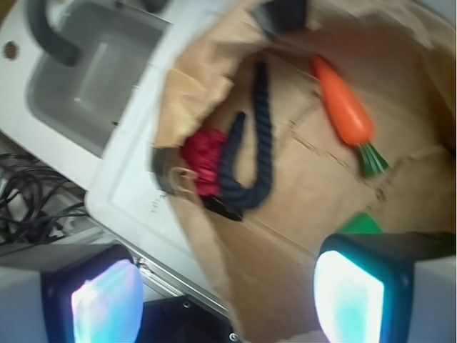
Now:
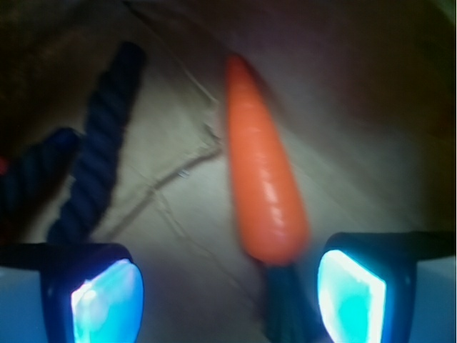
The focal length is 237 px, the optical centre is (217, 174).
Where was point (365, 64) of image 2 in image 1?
[380, 45]
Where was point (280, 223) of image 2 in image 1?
[360, 123]
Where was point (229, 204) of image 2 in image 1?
[330, 126]
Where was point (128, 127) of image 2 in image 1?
[270, 103]
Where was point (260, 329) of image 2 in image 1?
[361, 183]
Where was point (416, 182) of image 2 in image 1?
[418, 92]
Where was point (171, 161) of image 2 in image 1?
[296, 113]
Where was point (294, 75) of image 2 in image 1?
[347, 57]
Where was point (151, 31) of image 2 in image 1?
[267, 52]
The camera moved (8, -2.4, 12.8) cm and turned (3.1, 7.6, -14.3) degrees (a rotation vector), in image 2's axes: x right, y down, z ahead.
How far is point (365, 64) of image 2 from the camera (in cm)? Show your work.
In image 1: (380, 45)
Lens distortion: too large to triangulate
Depth by eye ≈ 8.6 cm
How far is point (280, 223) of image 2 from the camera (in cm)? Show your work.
In image 1: (360, 123)
Lens distortion: too large to triangulate
Depth by eye ≈ 9.2 cm
